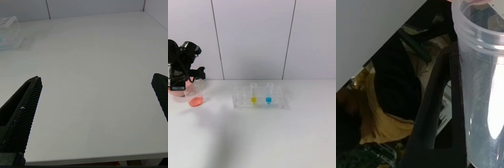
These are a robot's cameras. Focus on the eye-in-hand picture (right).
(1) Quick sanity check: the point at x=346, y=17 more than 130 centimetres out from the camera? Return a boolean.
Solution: False
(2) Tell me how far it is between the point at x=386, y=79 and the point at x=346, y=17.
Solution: approx 57.2 centimetres
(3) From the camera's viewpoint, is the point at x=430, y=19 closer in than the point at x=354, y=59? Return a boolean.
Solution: False
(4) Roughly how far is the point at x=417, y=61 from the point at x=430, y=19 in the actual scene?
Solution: Estimated: 15.6 centimetres.
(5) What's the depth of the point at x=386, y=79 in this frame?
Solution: It's about 109.6 centimetres away.
